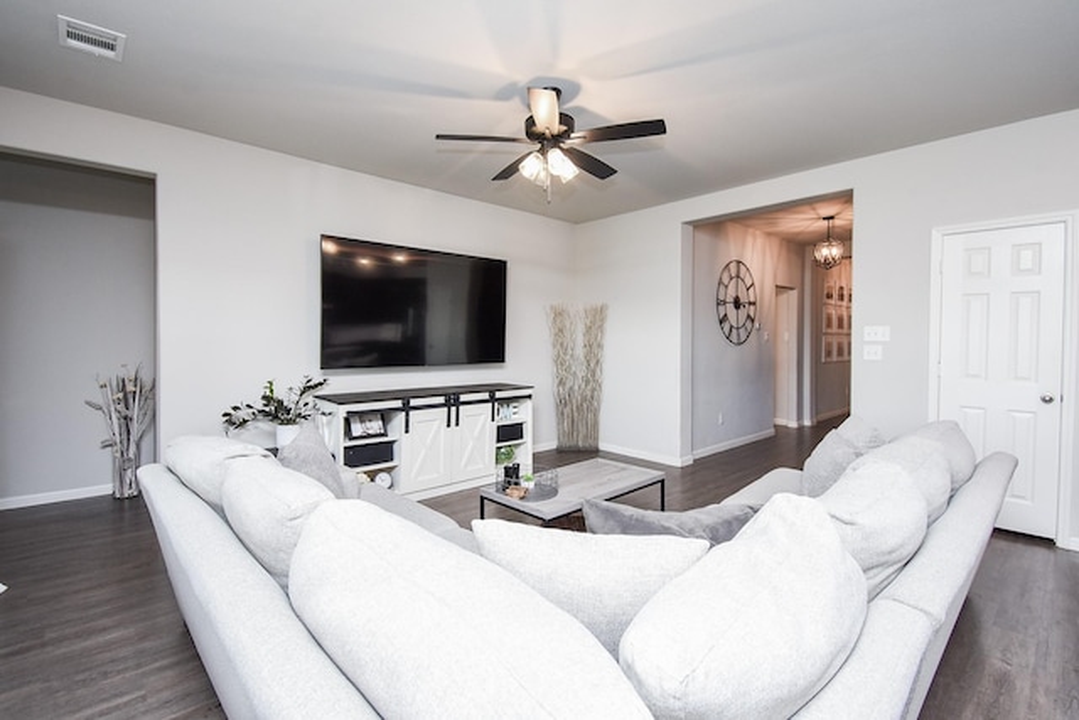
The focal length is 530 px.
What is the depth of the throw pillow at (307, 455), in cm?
198.4
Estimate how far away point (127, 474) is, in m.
3.81
